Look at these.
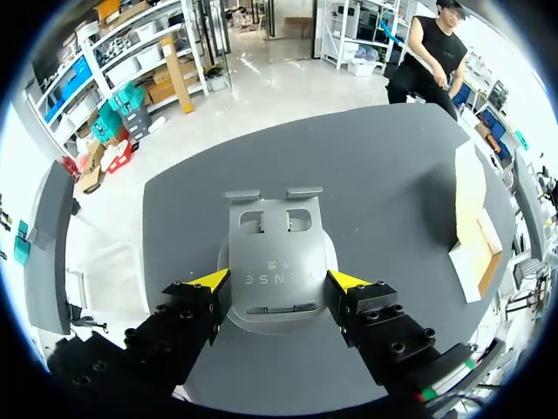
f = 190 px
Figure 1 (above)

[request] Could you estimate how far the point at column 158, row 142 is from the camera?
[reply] 153.3 cm
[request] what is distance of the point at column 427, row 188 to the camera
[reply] 31.6 cm
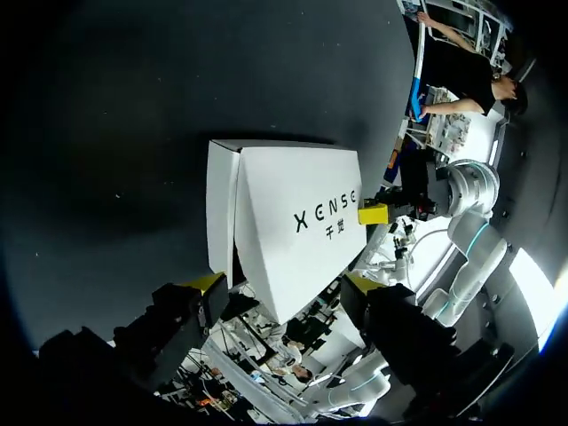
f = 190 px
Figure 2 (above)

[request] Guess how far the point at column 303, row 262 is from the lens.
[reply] 15.3 cm
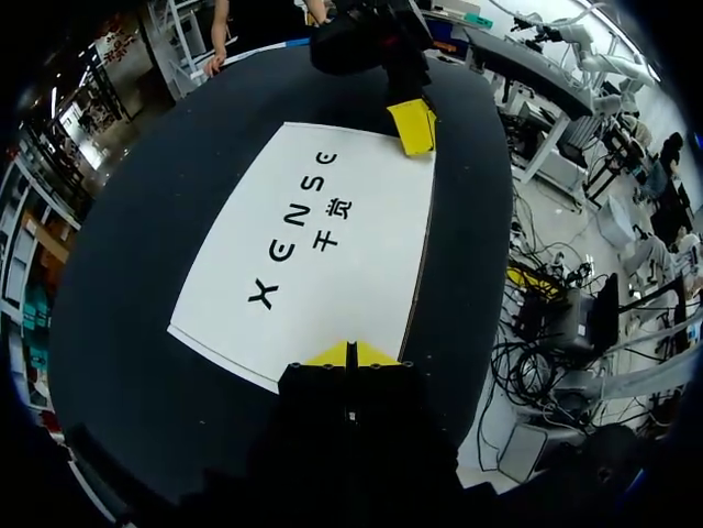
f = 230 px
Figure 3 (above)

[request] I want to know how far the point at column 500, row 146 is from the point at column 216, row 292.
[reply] 34.0 cm
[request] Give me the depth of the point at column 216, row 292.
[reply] 13.6 cm
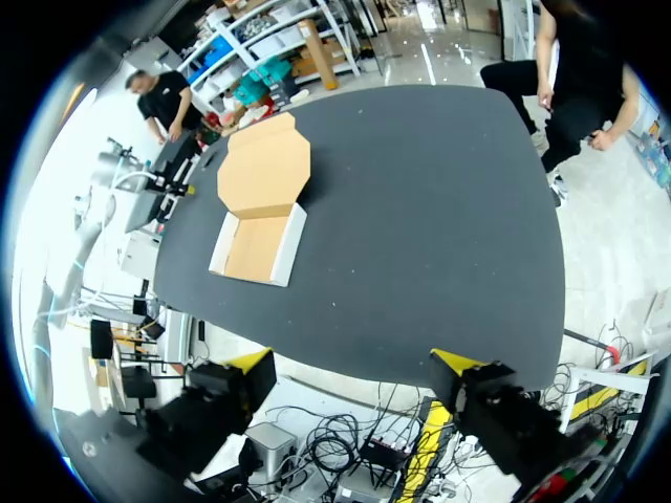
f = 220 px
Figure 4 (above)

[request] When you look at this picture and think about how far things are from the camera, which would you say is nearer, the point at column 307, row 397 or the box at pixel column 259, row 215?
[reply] the box at pixel column 259, row 215
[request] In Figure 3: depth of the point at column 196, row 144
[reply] 24.3 cm
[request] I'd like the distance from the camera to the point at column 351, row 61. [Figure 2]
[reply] 19.2 cm
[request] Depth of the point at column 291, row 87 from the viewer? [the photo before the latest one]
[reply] 29.1 cm
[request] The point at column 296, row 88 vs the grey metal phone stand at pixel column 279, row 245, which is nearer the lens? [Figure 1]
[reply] the grey metal phone stand at pixel column 279, row 245
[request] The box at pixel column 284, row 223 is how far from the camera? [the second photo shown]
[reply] 13.6 cm
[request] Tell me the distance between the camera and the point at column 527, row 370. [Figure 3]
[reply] 64.6 cm
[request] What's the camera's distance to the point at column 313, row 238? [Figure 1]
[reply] 10.2 cm
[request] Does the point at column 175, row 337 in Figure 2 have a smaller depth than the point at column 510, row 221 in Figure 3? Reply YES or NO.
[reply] YES
